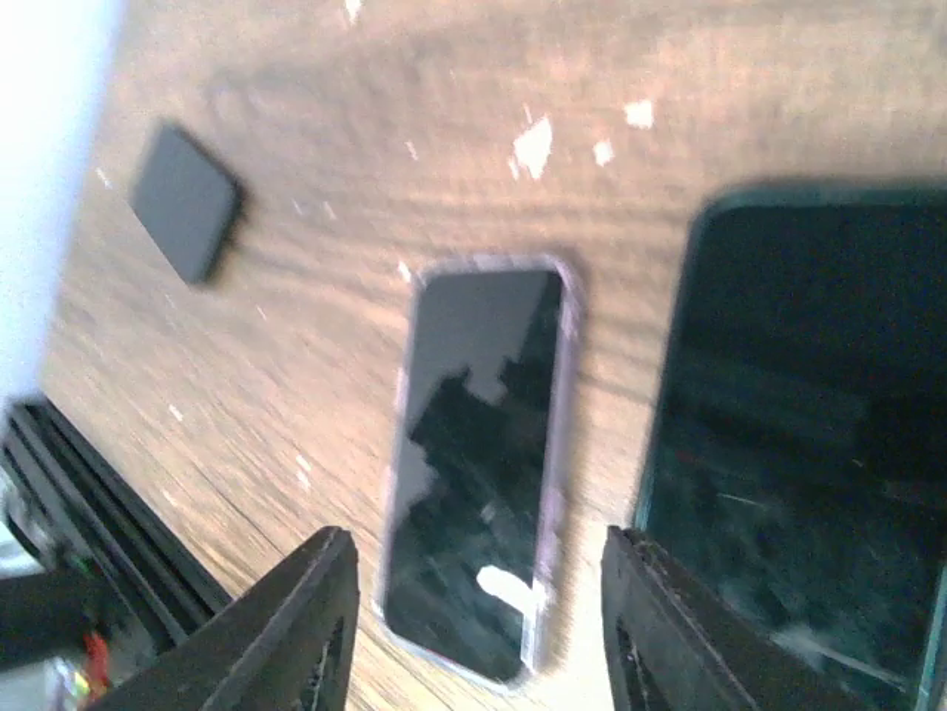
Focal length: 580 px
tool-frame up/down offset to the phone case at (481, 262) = 10 mm up
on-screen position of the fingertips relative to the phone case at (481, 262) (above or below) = below
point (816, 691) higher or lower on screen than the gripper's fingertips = lower
